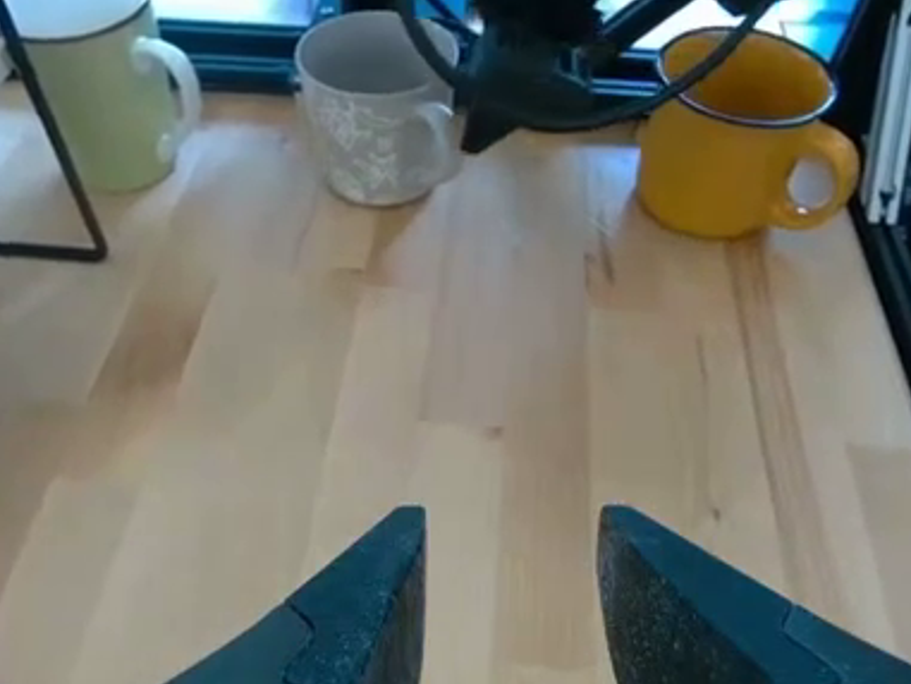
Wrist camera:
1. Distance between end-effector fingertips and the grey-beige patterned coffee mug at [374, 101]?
Close to 417 millimeters.
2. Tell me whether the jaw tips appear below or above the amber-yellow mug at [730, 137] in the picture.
In the picture, the jaw tips are below the amber-yellow mug at [730, 137].
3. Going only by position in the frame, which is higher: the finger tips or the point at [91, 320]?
In the frame, the point at [91, 320] appears higher than the finger tips.
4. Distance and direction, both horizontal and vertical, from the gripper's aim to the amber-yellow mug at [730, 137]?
166 millimeters to the right and 46 millimeters up.
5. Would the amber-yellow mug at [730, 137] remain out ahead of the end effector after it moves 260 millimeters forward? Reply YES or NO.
YES
